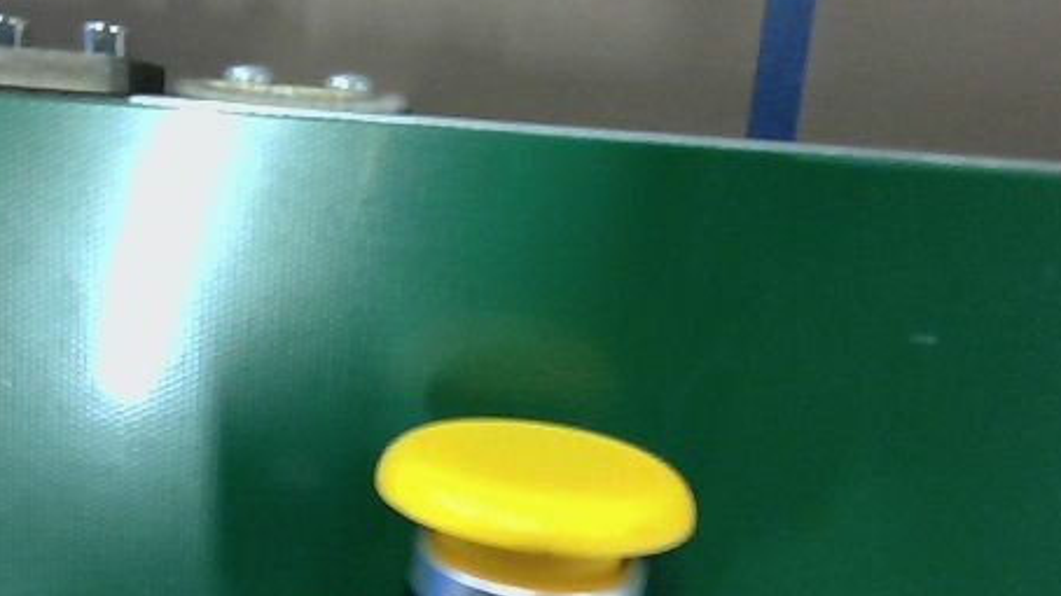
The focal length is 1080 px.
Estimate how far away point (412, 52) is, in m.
0.217
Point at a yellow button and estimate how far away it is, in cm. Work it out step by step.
Pixel: (536, 489)
Opposite edges: (378, 479), (692, 528)
Size in the image = sqrt((692 - 378)^2 + (528 - 479)^2) = 318 px
True size ≈ 4.2 cm
Depth = focal length * true size / size in the image = 1080 * 4.2 / 318 = 14.3 cm
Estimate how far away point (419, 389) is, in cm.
16.0
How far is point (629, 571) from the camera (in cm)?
14.1
